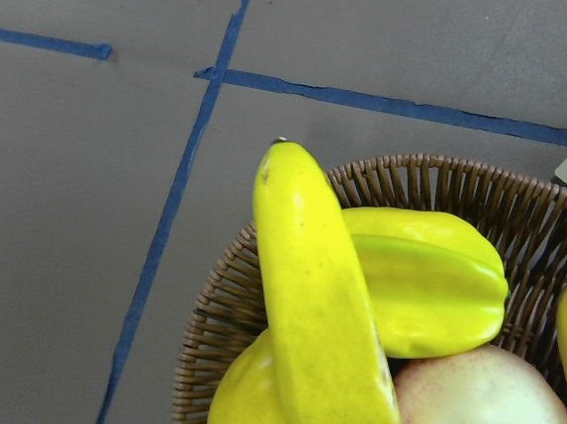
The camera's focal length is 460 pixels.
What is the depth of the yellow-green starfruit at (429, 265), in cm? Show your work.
Real span ~ 6.4 cm
Edge pixels: (414, 211), (455, 352)
Span in the image = sqrt((455 - 414)**2 + (352 - 211)**2) = 147 px
Distance = focal length * real span / span in the image = 460 * 6.4 / 147 = 20.0 cm
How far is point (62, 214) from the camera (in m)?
0.31
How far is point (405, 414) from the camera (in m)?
0.17
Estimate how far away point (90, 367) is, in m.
0.28
